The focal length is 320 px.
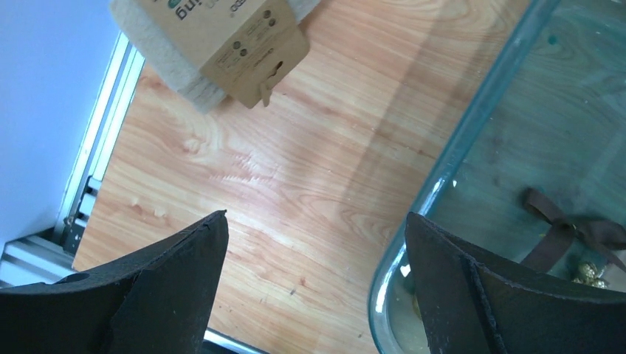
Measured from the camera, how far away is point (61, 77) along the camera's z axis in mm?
280

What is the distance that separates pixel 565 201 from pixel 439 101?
154 mm

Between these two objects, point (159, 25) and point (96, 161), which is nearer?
point (159, 25)

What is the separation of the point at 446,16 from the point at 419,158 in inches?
4.92

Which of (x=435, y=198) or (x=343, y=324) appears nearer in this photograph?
(x=435, y=198)

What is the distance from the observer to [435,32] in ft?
0.910

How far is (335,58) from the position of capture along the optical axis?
0.927 feet

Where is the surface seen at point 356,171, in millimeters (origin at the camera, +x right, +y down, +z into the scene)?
(35, -8, 297)

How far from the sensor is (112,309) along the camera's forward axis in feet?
0.210

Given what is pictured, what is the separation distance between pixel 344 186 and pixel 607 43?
0.261 metres

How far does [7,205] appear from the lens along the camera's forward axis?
0.952 ft

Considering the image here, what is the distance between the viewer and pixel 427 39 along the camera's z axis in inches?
10.95

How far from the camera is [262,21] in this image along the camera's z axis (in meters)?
0.213

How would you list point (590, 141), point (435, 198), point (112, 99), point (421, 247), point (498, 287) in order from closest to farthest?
point (498, 287) < point (421, 247) < point (435, 198) < point (590, 141) < point (112, 99)

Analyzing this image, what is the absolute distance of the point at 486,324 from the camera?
0.078m

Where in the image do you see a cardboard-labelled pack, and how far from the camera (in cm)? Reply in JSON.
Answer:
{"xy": [221, 37], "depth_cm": 20.7}

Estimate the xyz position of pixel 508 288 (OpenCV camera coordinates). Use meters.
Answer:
(0.042, 0.024, 0.070)

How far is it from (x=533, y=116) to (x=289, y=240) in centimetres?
25.2
